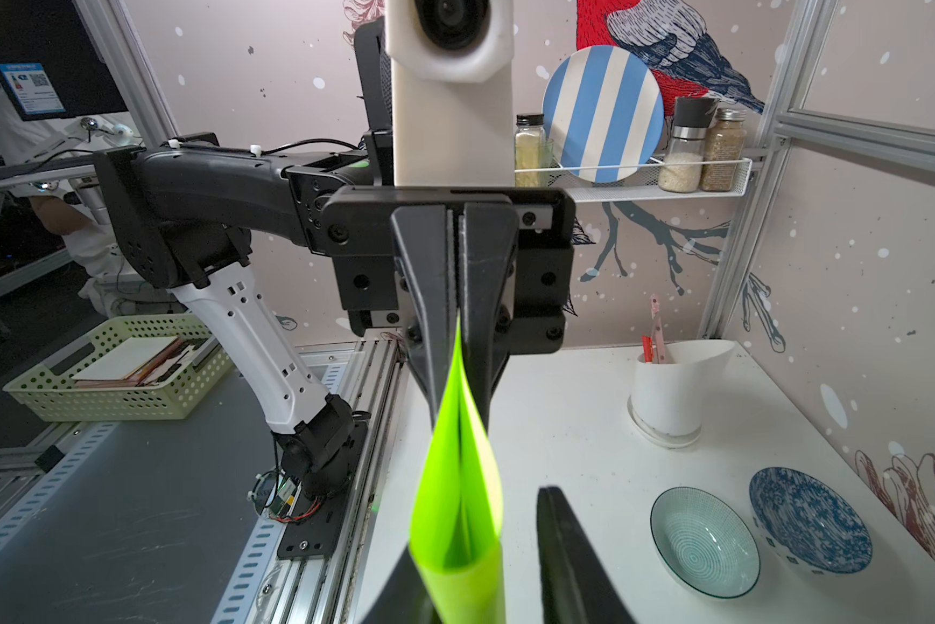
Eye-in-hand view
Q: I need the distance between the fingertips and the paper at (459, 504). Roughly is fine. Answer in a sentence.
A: The distance from the fingertips to the paper at (459, 504) is 3cm.
